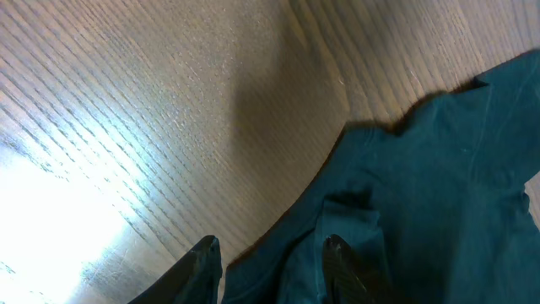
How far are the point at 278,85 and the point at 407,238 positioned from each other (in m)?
0.188

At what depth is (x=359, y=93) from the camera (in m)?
0.223

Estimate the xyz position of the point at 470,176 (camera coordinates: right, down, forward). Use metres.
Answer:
(0.188, 0.022, 0.258)

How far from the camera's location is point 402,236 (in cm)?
25.5

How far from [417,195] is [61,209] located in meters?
0.280

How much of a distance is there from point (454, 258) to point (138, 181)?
1.006ft

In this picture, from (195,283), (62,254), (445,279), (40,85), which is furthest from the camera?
(445,279)

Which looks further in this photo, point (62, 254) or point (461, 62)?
point (461, 62)

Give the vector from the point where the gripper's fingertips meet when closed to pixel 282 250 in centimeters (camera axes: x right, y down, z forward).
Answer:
(0.9, 4.5, 12.5)

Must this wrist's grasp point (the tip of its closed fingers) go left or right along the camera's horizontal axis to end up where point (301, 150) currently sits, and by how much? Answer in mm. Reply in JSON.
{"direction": "right", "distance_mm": 24}

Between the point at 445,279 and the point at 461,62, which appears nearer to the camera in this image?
the point at 461,62

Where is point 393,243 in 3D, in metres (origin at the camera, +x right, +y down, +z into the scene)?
(0.112, 0.084, 0.253)

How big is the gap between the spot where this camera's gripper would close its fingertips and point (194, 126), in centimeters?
12.1

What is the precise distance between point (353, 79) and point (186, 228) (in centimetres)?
17.3

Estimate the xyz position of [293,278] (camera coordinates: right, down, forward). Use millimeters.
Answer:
(17, 101, 221)

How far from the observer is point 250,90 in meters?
0.197

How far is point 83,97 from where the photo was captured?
0.168 m

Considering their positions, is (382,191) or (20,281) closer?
(20,281)

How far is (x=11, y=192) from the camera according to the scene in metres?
0.166

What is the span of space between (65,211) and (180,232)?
0.074 metres

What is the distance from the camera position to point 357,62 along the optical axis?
0.713ft

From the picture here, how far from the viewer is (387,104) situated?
0.233 meters

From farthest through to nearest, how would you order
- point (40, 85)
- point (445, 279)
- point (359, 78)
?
point (445, 279), point (359, 78), point (40, 85)

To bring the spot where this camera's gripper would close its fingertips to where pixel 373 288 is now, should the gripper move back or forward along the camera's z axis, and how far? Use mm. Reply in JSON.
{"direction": "back", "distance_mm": 36}

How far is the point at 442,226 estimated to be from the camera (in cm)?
26.6

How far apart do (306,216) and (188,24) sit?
0.165 metres

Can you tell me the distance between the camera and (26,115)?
0.528ft
